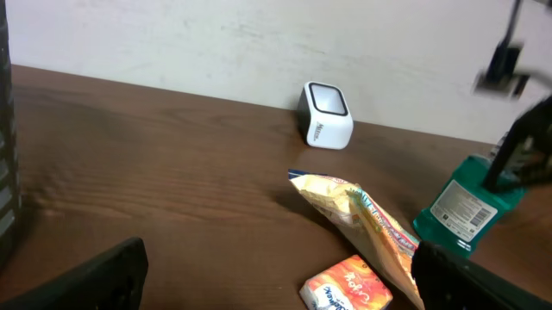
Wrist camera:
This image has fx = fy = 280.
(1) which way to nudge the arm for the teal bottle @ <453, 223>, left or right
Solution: right
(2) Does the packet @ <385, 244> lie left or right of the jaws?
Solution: right
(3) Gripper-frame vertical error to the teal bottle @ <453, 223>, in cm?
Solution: 15.6 down
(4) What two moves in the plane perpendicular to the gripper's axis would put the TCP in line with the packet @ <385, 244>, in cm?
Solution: 10.6 right / 12.5 down
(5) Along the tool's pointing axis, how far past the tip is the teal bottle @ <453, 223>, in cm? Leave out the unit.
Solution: 20.2
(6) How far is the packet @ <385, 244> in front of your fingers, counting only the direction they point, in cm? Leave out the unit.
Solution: 13.5
